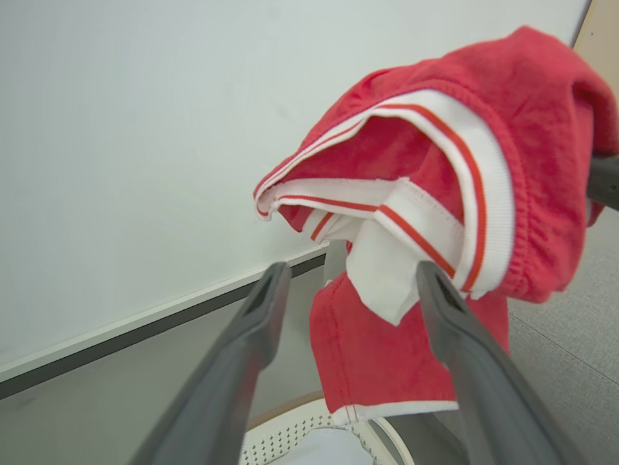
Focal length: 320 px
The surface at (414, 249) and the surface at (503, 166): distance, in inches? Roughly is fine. around 2 in
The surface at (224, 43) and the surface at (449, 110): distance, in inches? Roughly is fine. around 20 in
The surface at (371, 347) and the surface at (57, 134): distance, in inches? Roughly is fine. around 20 in
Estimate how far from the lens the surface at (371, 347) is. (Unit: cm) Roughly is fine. around 18 cm
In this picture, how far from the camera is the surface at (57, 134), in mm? around 454 mm
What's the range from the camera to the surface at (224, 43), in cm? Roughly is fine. around 52 cm
